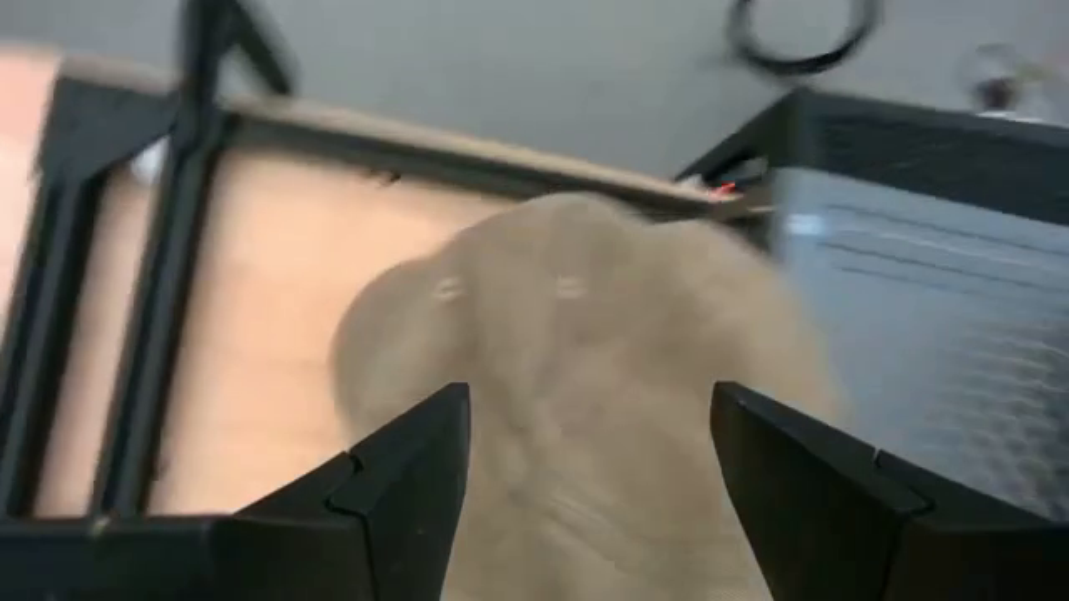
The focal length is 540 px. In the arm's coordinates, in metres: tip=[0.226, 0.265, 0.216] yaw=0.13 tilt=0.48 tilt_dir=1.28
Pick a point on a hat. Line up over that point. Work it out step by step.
Hat: pixel (583, 334)
Spot straight below the gripper: (514, 378)
Gap right in the picture: about 0.026 m
Gap up in the picture: about 0.017 m
Picture right, in the arm's axes = (cos(yaw), sin(yaw)) = (cos(0.13), sin(0.13)) = (0.992, 0.130)
Picture up, in the arm's axes = (-sin(yaw), cos(yaw)) = (-0.130, 0.992)
Move = gap right * picture right + gap up * picture up = 0.026 * (0.992, 0.130) + 0.017 * (-0.130, 0.992) = (0.024, 0.020) m
Goal = tip + move = (0.226, 0.265) + (0.024, 0.020) = (0.250, 0.285) m
Distance to move = sqrt(0.024^2 + 0.020^2) = 0.031 m
Lined up to begin with (within 0.02 m)? 0.031 >= 0.02, so no
